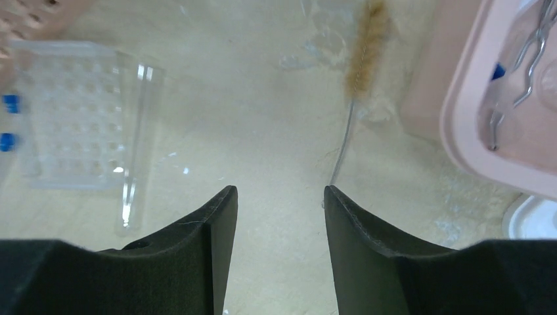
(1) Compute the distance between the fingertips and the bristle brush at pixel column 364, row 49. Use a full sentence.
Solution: From the end effector fingertips to the bristle brush at pixel column 364, row 49 it is 18.8 centimetres.
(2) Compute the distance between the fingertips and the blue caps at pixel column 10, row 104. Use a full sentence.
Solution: From the end effector fingertips to the blue caps at pixel column 10, row 104 it is 30.9 centimetres.
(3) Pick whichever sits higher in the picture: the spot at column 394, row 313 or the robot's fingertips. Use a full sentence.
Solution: The robot's fingertips are higher in the picture.
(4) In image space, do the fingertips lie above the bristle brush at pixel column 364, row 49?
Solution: No.
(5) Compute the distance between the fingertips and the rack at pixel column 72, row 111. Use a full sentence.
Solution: From the end effector fingertips to the rack at pixel column 72, row 111 it is 26.2 centimetres.
